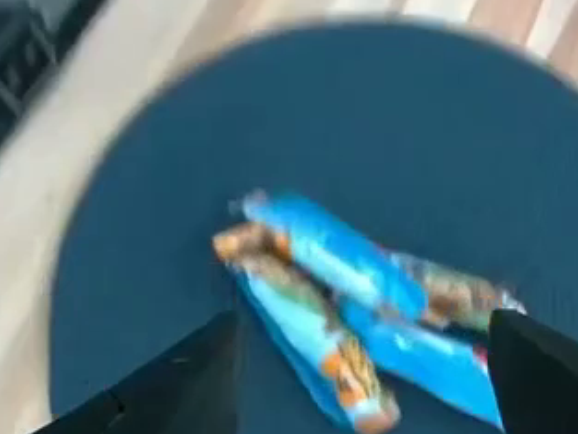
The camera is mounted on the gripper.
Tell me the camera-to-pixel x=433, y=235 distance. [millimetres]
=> 356 millimeters
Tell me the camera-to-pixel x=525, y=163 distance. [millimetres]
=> 373 millimeters
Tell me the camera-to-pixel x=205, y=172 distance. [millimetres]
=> 373 millimeters
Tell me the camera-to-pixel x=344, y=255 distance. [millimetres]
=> 314 millimeters
